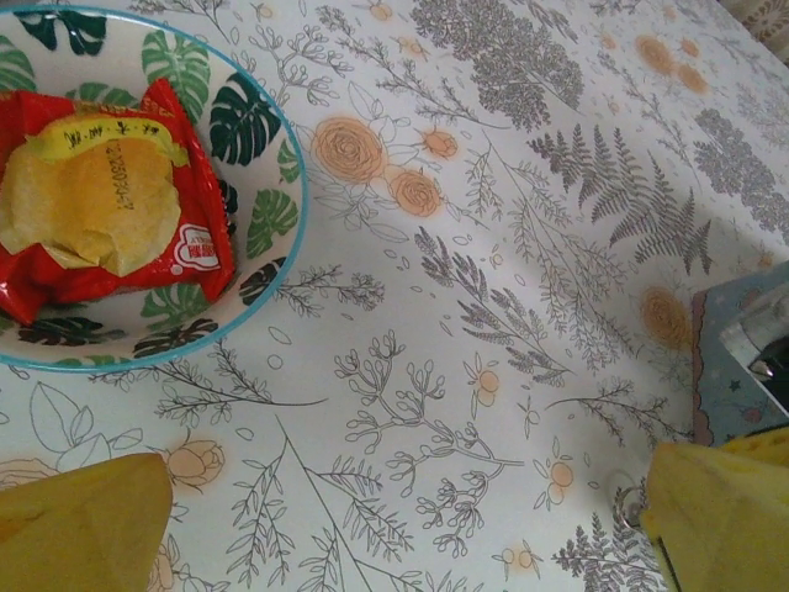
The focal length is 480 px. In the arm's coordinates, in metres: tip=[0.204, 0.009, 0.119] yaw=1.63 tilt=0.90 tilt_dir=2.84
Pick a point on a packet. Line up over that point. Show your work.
Packet: at (111, 197)
Going straight down, the gripper lands at: (294, 478)
Offset right in the image ≈ -0.074 m
Offset up in the image ≈ 0.084 m
Image right, in the arm's axes = (cos(yaw), sin(yaw)) = (cos(1.63), sin(1.63)) = (-0.059, 0.998)
Image up, in the arm's axes = (-sin(yaw), cos(yaw)) = (-0.998, -0.059)
Move = offset right * image right + offset up * image up = -0.074 * (-0.059, 0.998) + 0.084 * (-0.998, -0.059) = (-0.079, -0.079) m
Target = tip + move = (0.204, 0.009) + (-0.079, -0.079) = (0.125, -0.070) m
Length of the move = sqrt((-0.079)^2 + (-0.079)^2) = 0.112 m
Lined up before moving (within 0.02 m)? 0.112 >= 0.02, so no
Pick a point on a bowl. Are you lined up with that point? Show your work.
Bowl: at (259, 279)
Going straight down, the gripper lands at: (294, 478)
Offset right in the image ≈ -0.026 m
Offset up in the image ≈ 0.061 m
Image right, in the arm's axes = (cos(yaw), sin(yaw)) = (cos(1.63), sin(1.63)) = (-0.059, 0.998)
Image up, in the arm's axes = (-sin(yaw), cos(yaw)) = (-0.998, -0.059)
Move = offset right * image right + offset up * image up = -0.026 * (-0.059, 0.998) + 0.061 * (-0.998, -0.059) = (-0.059, -0.030) m
Target = tip + move = (0.204, 0.009) + (-0.059, -0.030) = (0.145, -0.021) m
Length of the move = sqrt((-0.059)^2 + (-0.030)^2) = 0.066 m
Lined up (within 0.02 m)? 0.066 >= 0.02, so no
